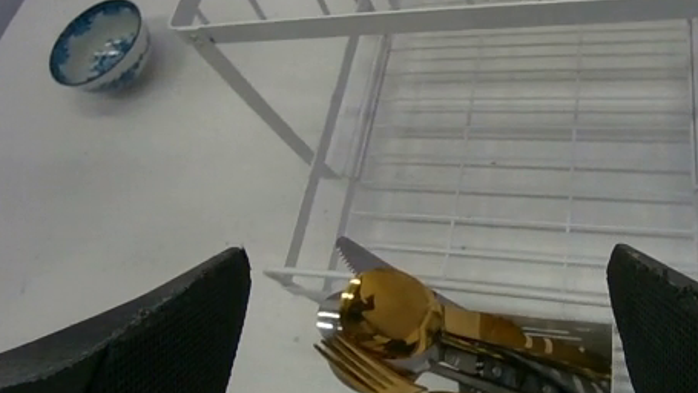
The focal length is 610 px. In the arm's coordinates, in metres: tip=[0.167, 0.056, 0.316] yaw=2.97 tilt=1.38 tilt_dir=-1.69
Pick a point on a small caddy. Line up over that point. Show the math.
Small caddy: at (546, 361)
Going straight down, the gripper lands at: (546, 384)
Offset right in the picture ≈ 0.001 m
Offset up in the picture ≈ 0.012 m
Picture right, in the arm's axes = (cos(yaw), sin(yaw)) = (cos(2.97), sin(2.97)) = (-0.985, 0.171)
Picture up, in the arm's axes = (-sin(yaw), cos(yaw)) = (-0.171, -0.985)
Move = offset right × picture right + offset up × picture up = 0.001 × (-0.985, 0.171) + 0.012 × (-0.171, -0.985) = (-0.003, -0.012) m
Goal = tip + move = (0.167, 0.056) + (-0.003, -0.012) = (0.164, 0.044) m
Length of the move = √((-0.003)² + (-0.012)²) = 0.012 m
Lined up before the move (within 0.02 m)? 0.012 < 0.02, so yes
